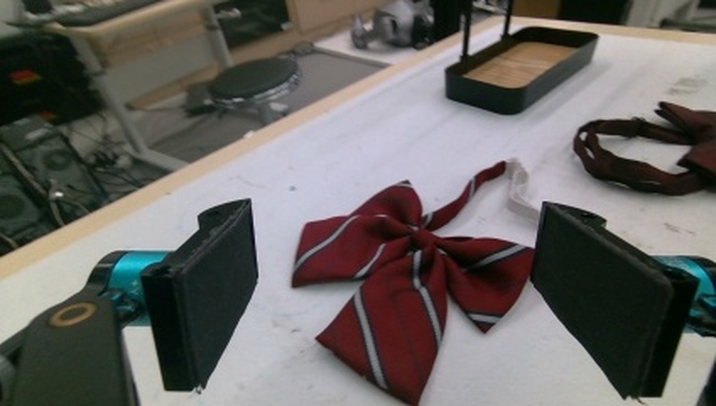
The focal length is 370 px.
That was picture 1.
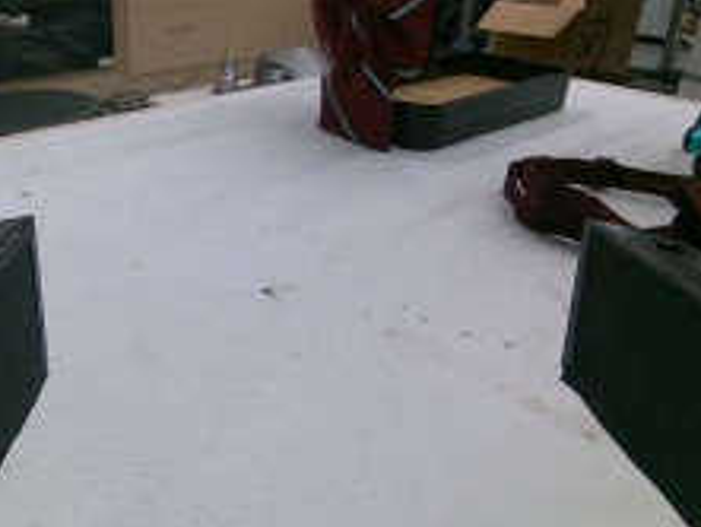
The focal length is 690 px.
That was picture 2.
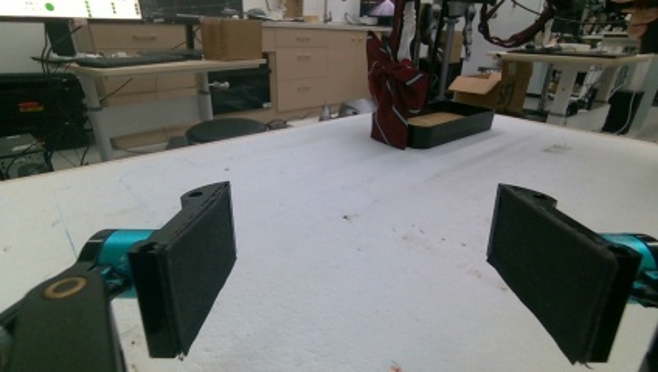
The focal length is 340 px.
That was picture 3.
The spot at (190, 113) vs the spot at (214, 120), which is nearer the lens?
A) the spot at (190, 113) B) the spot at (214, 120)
B

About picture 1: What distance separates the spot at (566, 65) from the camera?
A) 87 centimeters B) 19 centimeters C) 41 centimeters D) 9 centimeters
C

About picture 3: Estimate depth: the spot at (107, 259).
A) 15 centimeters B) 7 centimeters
B

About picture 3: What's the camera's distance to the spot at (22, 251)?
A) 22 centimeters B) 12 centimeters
A

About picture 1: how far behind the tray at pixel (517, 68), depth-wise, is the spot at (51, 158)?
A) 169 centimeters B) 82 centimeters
B

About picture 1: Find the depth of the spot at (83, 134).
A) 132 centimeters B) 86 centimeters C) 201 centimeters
C

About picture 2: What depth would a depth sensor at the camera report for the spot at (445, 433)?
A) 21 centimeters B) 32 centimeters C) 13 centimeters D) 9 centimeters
A

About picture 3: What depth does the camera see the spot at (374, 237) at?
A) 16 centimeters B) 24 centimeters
B

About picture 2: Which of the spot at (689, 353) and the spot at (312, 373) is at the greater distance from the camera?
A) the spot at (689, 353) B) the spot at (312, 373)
B

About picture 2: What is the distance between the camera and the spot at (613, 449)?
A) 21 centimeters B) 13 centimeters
A

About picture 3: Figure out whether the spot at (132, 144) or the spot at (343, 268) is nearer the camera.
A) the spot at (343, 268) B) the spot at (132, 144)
A

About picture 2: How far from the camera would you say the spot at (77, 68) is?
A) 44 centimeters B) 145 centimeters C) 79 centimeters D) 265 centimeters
D

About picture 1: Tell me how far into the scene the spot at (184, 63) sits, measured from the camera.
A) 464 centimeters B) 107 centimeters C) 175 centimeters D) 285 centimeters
C

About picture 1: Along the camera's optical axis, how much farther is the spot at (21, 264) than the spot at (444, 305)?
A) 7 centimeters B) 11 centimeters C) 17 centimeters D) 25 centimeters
B

